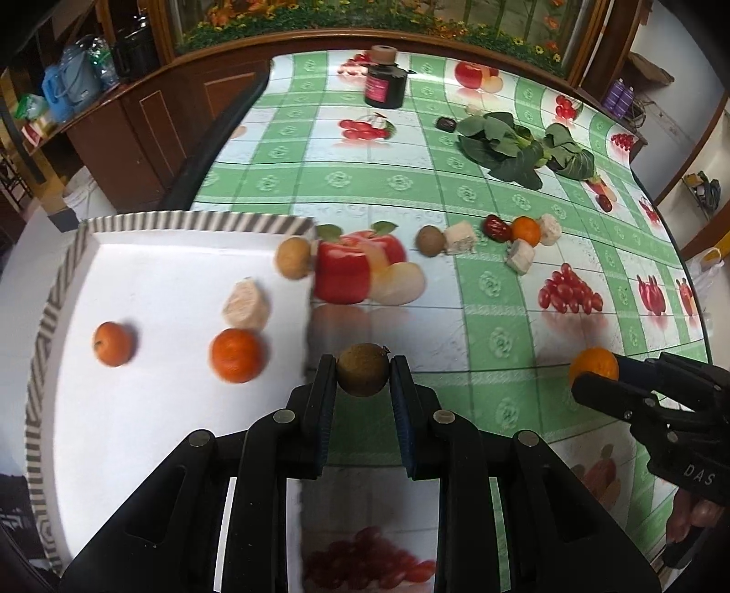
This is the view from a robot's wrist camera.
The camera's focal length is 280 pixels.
Need the camera-distance difference: the dark jar at (385, 78) minus the white tray at (137, 411). In inches, please. Roughly is fine. It's 6 inches deeper.
Distance of the small brown round fruit at (362, 368) relative to the dark jar at (385, 78)? In inches, please. Roughly is fine. About 14 inches.
Is the pale banana chunk at (246, 299) more distant from the camera than 3.9 inches? Yep
From where this photo was taken, how far away is the small dark fruit at (446, 124)? In inches, please. Roughly is fine. It's roughly 12 inches from the lens.
The red date at (497, 227) or the point at (327, 131): which one is nearer the camera? I'd say the red date at (497, 227).
nearer the camera? the small brown round fruit at (362, 368) or the orange at (526, 231) The small brown round fruit is in front.
